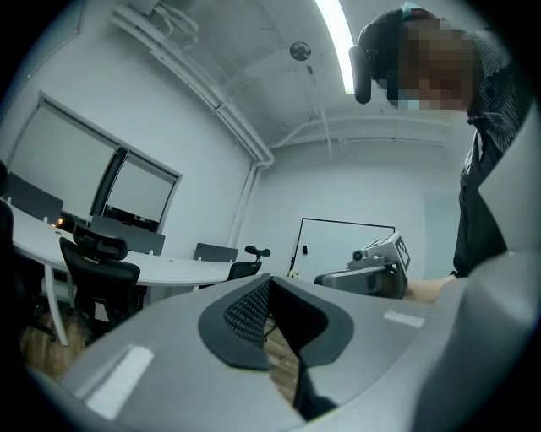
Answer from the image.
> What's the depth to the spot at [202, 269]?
1.31 metres
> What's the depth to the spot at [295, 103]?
1.85 metres
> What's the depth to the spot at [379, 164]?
1.71 metres
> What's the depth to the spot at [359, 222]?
1.64 metres
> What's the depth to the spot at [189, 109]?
1.29 metres
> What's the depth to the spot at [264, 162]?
2.42 metres
